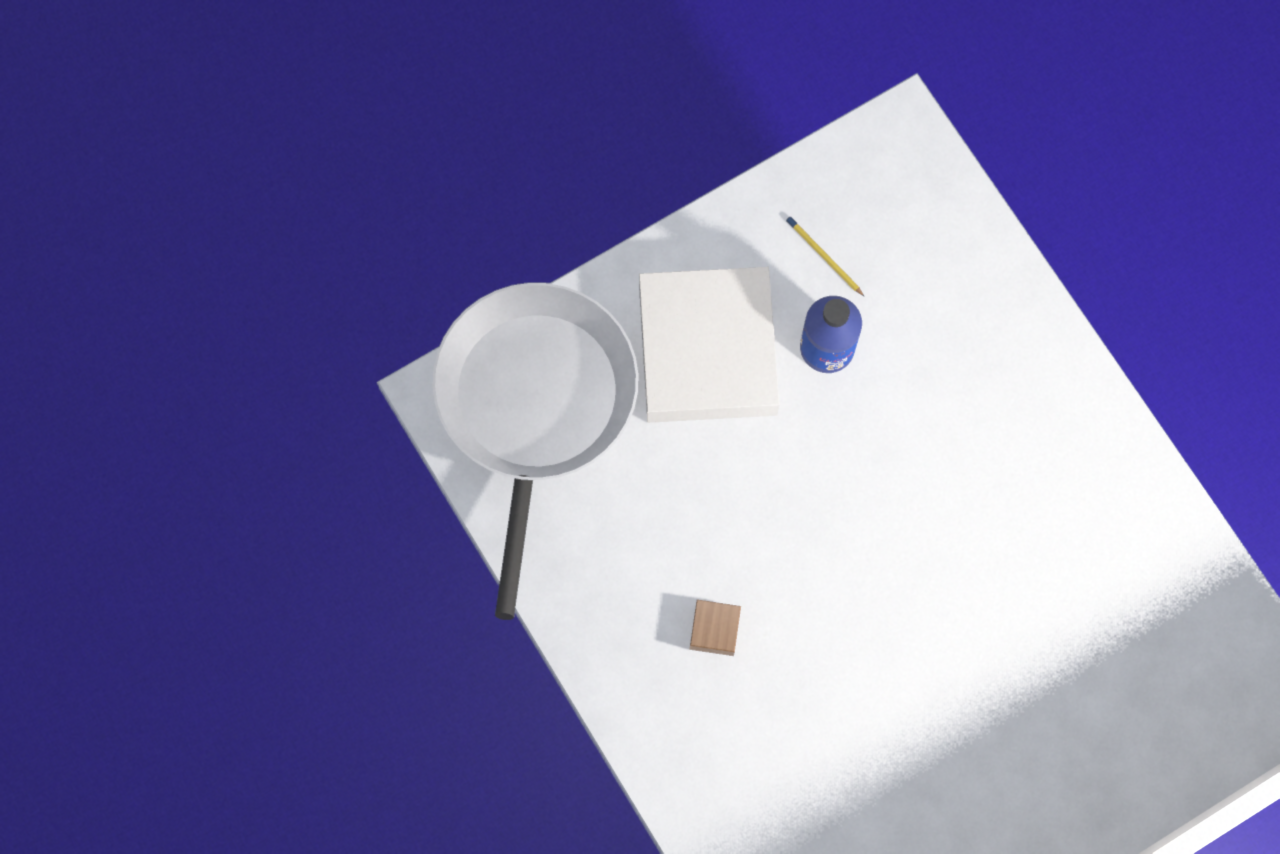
Operator: need distance the pan at (x=533, y=394) to the block at (x=715, y=627)
(Unit: cm)
Robot: about 35 centimetres
Operator: need distance the bottle at (x=830, y=334) to the box at (x=708, y=344)
(Unit: cm)
Robot: about 15 centimetres
Operator: need distance pixel (x=468, y=312) to pixel (x=568, y=447)
(Unit: cm)
Robot: about 20 centimetres
Operator: need distance pixel (x=421, y=340) to pixel (x=319, y=475)
(Unit: cm)
Robot: about 26 centimetres
Operator: need distance pixel (x=475, y=399) to pixel (x=1214, y=622)
(Unit: cm)
Robot: about 90 centimetres
Operator: Depth reading at the box at (x=708, y=344), in cm?
Robot: about 286 centimetres
Operator: Let me know the depth of pixel (x=475, y=399). (Unit: cm)
Robot: about 288 centimetres
